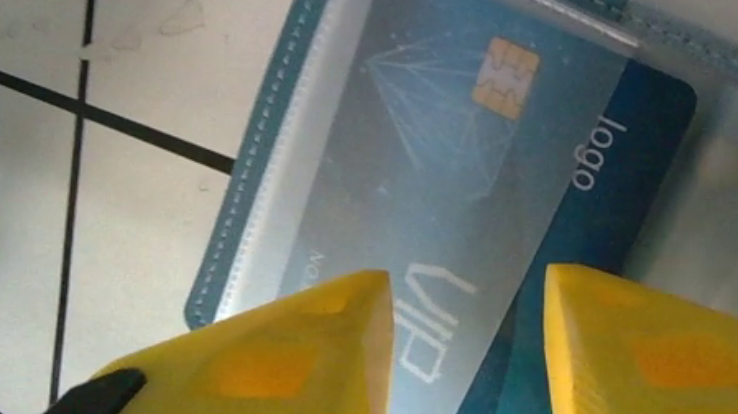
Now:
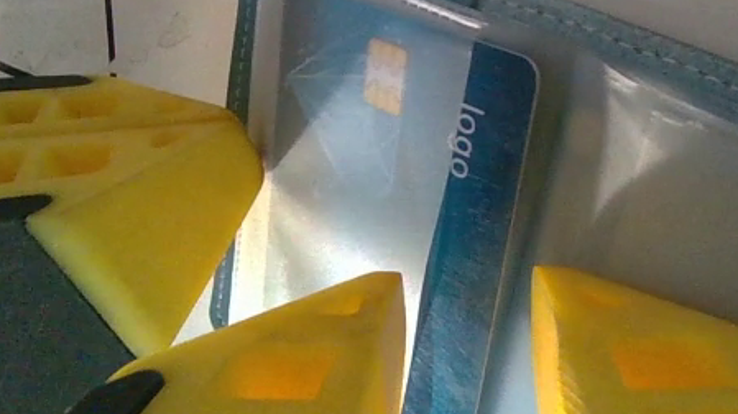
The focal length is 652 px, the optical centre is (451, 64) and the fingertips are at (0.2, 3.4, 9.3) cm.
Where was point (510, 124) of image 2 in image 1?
[655, 143]
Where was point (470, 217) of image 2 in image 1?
[587, 230]
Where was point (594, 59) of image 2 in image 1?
out of view
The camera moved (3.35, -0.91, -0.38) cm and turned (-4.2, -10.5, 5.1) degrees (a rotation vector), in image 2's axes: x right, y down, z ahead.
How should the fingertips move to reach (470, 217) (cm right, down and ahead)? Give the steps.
Match in image 1: (587, 230)
Lens distortion: small
Corrected for the turn = (587, 230) rotated by (4.2, 10.5, -5.1) degrees = (728, 169)
Shift in x = 728 - 470 = 258 px
Pixels from centre = 728 - 451 = 277 px
Depth = (focal length · move right - pixels from centre · move ahead) / shift = (652 · 3.35 - 277 · (-0.38)) / 258 = (2184.2 - (-105.26)) / 258 = 2289.46 / 258 = 8.9 cm
Right of the camera = (x - centre x) · depth / focal length = (470 - 451) · 8.9 / 652 = 0.3 cm
Down from the camera = (y - centre y) · depth / focal length = (217 - 64) · 8.9 / 652 = 2.1 cm
Offset = (right, down, depth) - fingertips = (0.3, 2.1, 8.9) - (0.2, 3.4, 9.3) = (0.1, -1.3, -0.4) cm
Between the fingers? maybe
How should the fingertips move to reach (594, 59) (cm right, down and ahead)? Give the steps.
Match in image 1: out of view, so can't triangulate
Estimated depth ≈ 8.8 cm
Right of the camera = (x - centre x) · depth / focal length = (594 - 451) · 8.8 / 652 = 1.9 cm
Down from the camera = (y - centre y) · depth / focal length = (59 - 64) · 8.8 / 652 = -0.1 cm
Offset = (right, down, depth) - fingertips = (1.9, -0.1, 8.8) - (0.2, 3.4, 9.3) = (1.7, -3.5, -0.5) cm
Between the fingers? no
